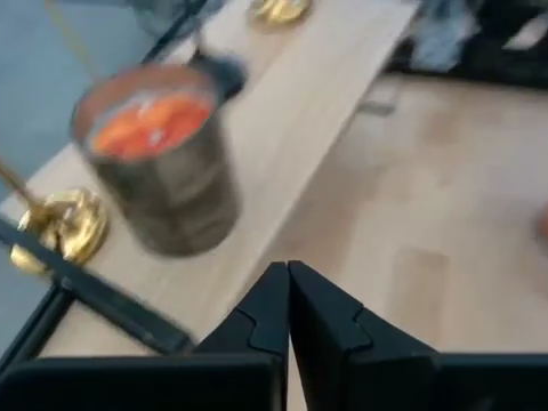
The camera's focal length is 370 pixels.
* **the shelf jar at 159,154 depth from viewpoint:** 15.6 cm.
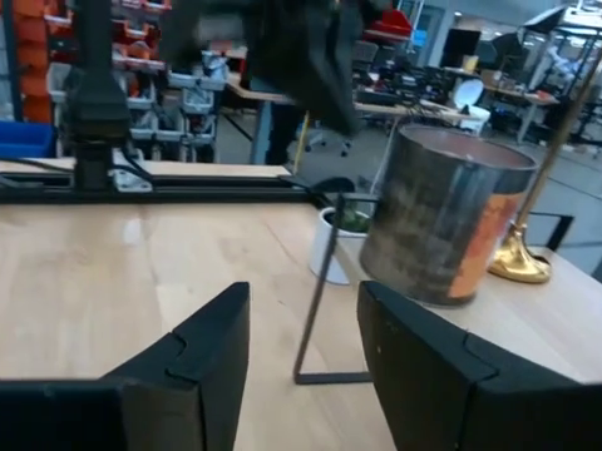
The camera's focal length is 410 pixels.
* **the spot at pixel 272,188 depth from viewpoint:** 71.1 cm.
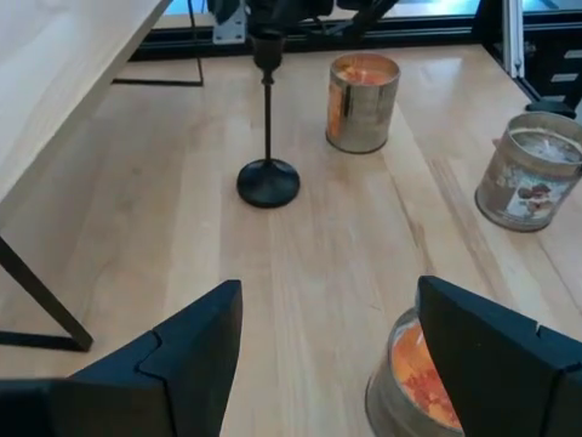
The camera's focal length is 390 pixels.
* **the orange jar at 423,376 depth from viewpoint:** 22.6 cm.
